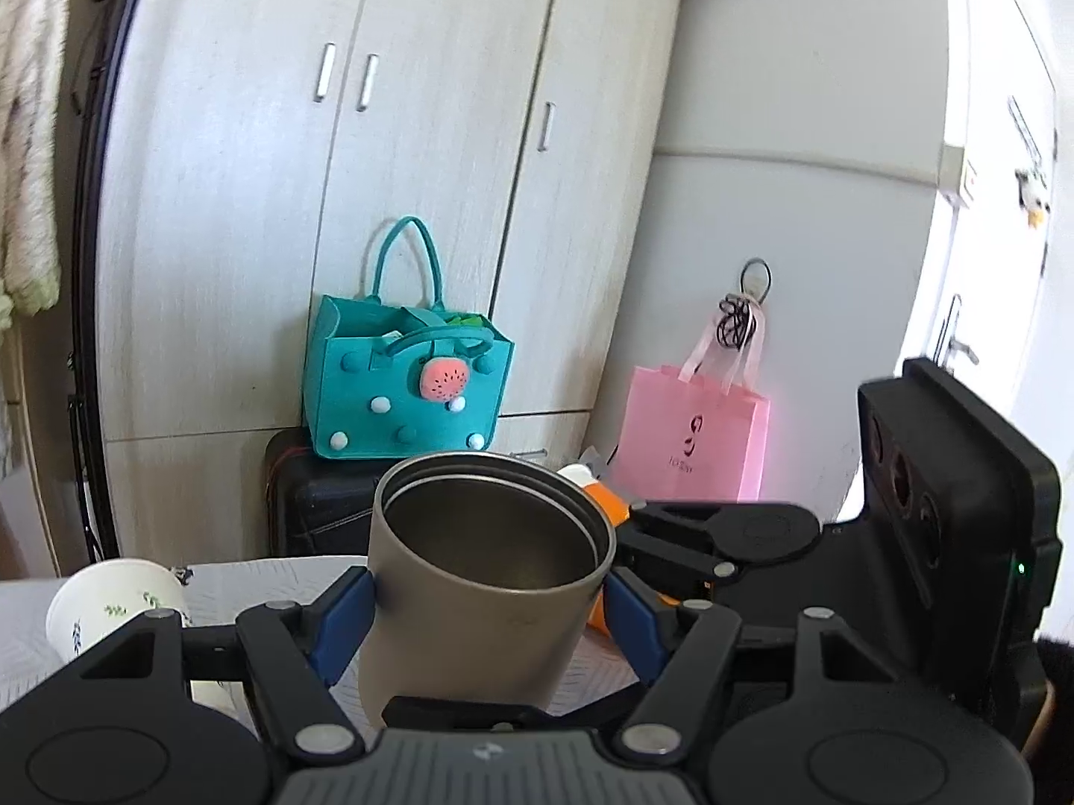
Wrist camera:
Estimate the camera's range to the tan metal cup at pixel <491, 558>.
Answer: 18.6cm.
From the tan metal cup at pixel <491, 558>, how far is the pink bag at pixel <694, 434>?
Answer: 88.7cm.
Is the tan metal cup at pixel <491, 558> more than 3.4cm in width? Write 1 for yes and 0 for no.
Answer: 1
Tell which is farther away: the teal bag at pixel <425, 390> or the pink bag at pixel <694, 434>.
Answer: The pink bag.
